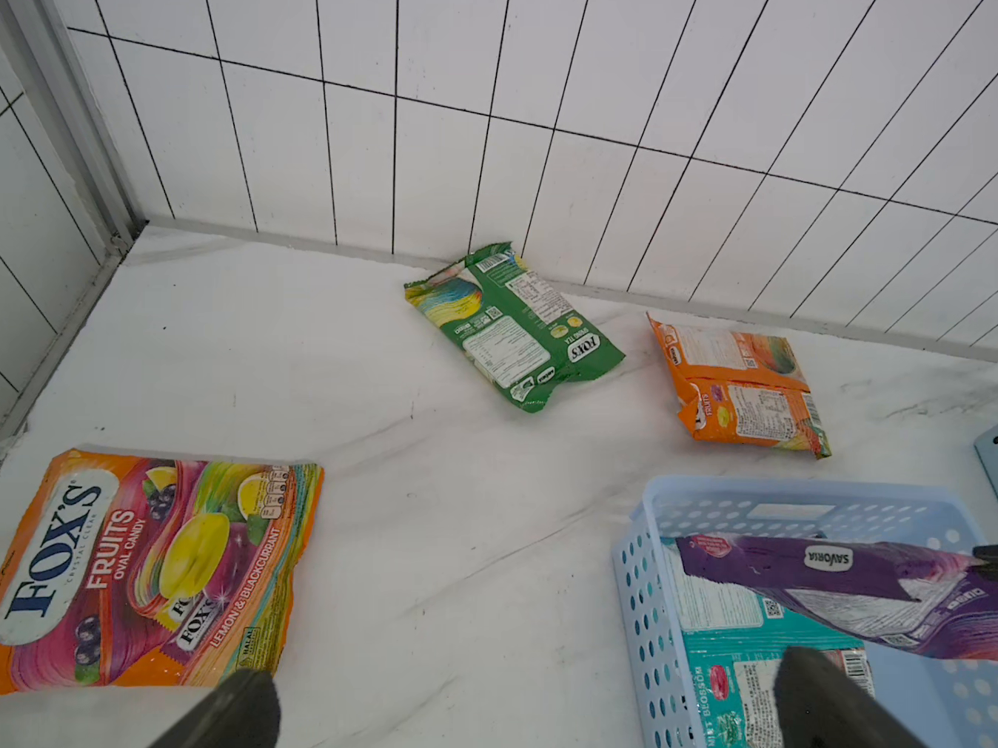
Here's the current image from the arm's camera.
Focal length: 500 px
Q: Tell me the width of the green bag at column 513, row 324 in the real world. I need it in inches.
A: The breadth of the green bag at column 513, row 324 is about 6.3 in.
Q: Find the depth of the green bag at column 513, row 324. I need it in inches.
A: The z-distance from the camera to the green bag at column 513, row 324 is 17.9 in.
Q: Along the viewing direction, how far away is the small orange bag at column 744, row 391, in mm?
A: From the viewpoint of this photo, the small orange bag at column 744, row 391 is 463 mm away.
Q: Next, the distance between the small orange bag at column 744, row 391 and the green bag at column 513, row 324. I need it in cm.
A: Taking depth into account, the small orange bag at column 744, row 391 and the green bag at column 513, row 324 are 22.1 cm apart.
